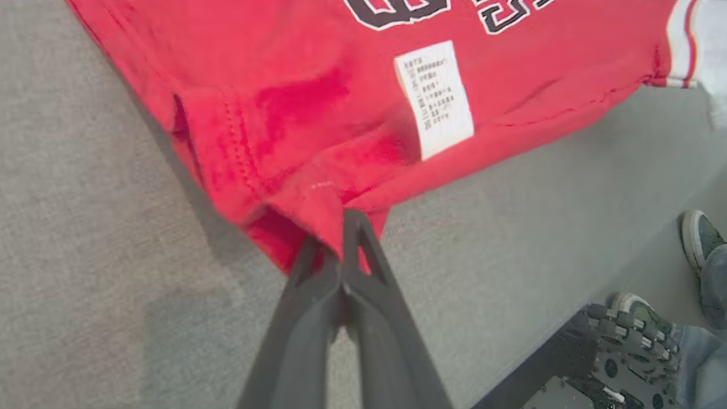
Comparing pixel (551, 275) and pixel (19, 112), the smaller distance from the camera belongs to pixel (19, 112).
Pixel (243, 67) is at a depth of 8.0 inches.
The actual distance between pixel (7, 228) and pixel (551, 275) is close to 13.2 inches.
The distance separating pixel (243, 67) and pixel (19, 112) is roughly 4.1 inches.
